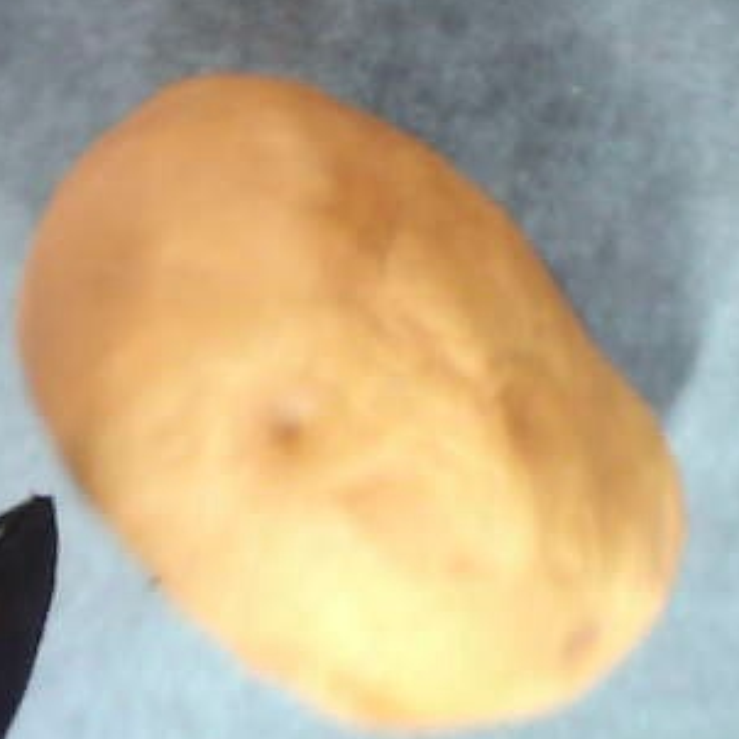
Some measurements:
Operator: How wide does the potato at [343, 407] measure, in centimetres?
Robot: 5.7 centimetres
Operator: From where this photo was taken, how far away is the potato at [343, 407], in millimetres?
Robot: 113 millimetres
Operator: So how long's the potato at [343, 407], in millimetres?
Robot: 87 millimetres
